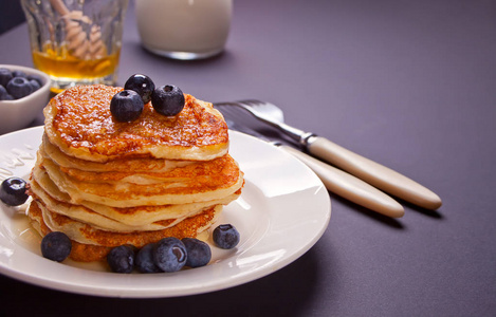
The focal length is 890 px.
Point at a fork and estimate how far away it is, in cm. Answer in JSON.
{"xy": [344, 156], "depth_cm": 55.5}
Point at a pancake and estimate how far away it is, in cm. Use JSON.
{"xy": [129, 173], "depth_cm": 42.1}
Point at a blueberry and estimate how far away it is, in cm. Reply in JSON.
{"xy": [167, 99], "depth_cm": 43.9}
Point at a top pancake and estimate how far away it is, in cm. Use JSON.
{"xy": [134, 137], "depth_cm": 42.3}
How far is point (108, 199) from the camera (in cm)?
41.9
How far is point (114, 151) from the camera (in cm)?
41.4
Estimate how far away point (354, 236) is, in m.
0.490
